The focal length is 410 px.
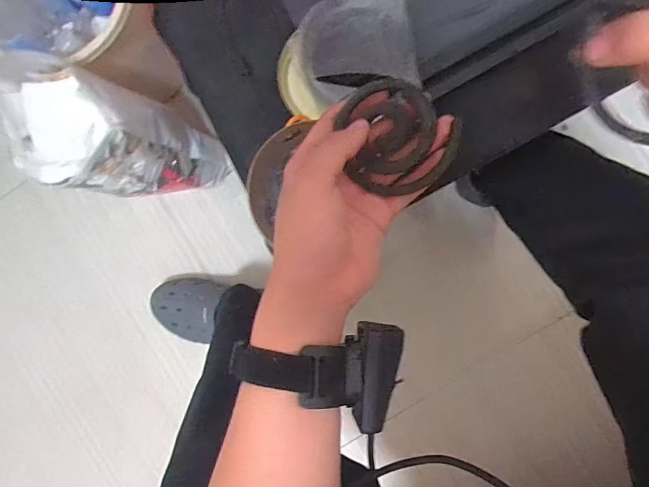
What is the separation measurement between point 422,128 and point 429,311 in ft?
1.761

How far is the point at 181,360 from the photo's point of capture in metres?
0.847

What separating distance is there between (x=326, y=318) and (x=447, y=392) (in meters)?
0.536

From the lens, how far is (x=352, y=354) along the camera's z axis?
0.266 meters

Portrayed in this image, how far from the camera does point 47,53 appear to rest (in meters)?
0.519

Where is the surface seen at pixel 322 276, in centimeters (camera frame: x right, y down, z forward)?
(-0.1, 2.1, 26.2)

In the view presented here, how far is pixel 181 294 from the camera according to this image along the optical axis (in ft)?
2.453

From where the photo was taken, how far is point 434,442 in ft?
2.223

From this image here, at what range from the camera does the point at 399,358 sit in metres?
0.282

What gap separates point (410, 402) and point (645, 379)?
369mm

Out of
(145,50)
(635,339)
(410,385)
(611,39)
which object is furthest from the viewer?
(410,385)

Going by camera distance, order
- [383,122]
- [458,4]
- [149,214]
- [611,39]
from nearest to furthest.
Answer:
[611,39] < [383,122] < [458,4] < [149,214]

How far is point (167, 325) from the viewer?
0.745m

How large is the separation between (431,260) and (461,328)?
0.434 feet

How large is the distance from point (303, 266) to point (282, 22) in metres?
0.386

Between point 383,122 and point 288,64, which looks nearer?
point 383,122

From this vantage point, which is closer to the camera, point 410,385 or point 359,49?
point 359,49

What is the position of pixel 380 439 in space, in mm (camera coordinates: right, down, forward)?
(92, 323, 679)

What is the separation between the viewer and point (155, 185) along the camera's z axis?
624 mm

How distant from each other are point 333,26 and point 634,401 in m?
0.494

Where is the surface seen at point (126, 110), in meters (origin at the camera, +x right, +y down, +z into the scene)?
(-0.251, -0.168, 0.520)

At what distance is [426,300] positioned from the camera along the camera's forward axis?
759mm
